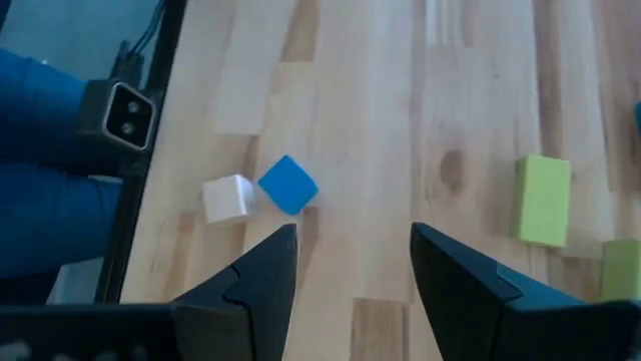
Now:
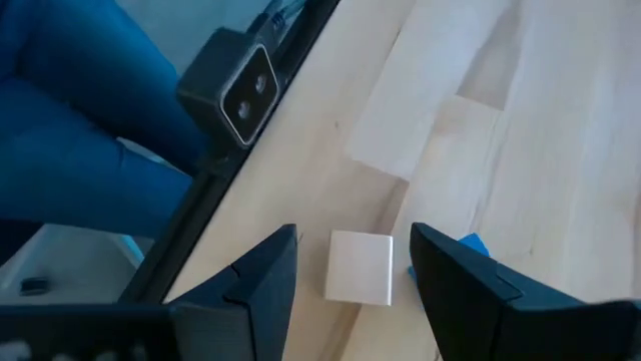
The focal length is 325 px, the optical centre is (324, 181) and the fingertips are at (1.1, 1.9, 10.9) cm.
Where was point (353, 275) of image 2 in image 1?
[219, 204]
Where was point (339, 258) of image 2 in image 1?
[210, 197]
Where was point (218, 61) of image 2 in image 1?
[95, 104]
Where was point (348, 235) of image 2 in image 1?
[212, 182]
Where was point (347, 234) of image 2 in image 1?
[212, 182]
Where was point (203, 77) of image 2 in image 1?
[89, 118]
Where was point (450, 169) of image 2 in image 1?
[285, 117]
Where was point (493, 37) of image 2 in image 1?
[298, 13]
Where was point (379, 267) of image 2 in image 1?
[233, 194]
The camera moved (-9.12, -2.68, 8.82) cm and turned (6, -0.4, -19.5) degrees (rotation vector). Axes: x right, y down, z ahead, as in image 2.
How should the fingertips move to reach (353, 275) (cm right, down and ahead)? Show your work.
Same point in image 1: (219, 204)
Lens distortion: small
Without the rotation = (219, 204) rotated by (-6, 0.4, 19.5) degrees = (213, 201)
Parallax in x = 213 - 353 = -140 px
Pixels from centre = 213 - 324 = -111 px
Depth = (focal length · move right - pixels from centre · move ahead) / parallax = (325 · (-9.12) - (-111) · 8.82) / (-140) = (-2964 - (-979.02)) / (-140) = -1984.98 / (-140) = 14.2 cm
Right of the camera = (x - centre x) · depth / focal length = (353 - 324) · 14.2 / 325 = 1.3 cm
Down from the camera = (y - centre y) · depth / focal length = (275 - 181) · 14.2 / 325 = 4.1 cm
From the fingertips = (right, down, depth) - fingertips = (1.3, 4.1, 14.2) - (1.1, 1.9, 10.9) = (0.2, 2.2, 3.3) cm
Between the fingers? no
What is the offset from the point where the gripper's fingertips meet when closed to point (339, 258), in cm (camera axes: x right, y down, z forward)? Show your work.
Same point in image 1: (210, 197)
Lens distortion: small
Without the rotation = (210, 197) rotated by (-6, 0.4, 19.5) degrees = (207, 192)
Parallax in x = 207 - 339 = -132 px
Pixels from centre = 207 - 324 = -117 px
Depth = (focal length · move right - pixels from centre · move ahead) / parallax = (325 · (-9.12) - (-117) · 8.82) / (-132) = (-2964 - (-1031.94)) / (-132) = -1932.06 / (-132) = 14.6 cm
Right of the camera = (x - centre x) · depth / focal length = (339 - 324) · 14.6 / 325 = 0.7 cm
Down from the camera = (y - centre y) · depth / focal length = (258 - 181) · 14.6 / 325 = 3.5 cm
From the fingertips = (right, down, depth) - fingertips = (0.7, 3.5, 14.6) - (1.1, 1.9, 10.9) = (-0.4, 1.6, 3.7) cm
Between the fingers? no
